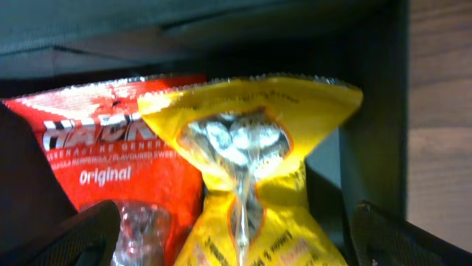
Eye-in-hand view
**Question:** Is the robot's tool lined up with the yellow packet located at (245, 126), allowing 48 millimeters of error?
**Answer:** yes

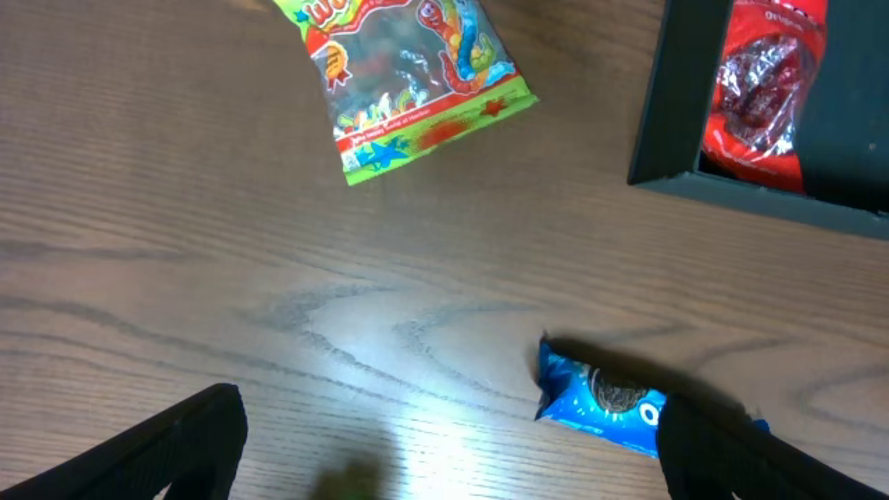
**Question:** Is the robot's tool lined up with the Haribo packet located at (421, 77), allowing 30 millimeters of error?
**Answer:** no

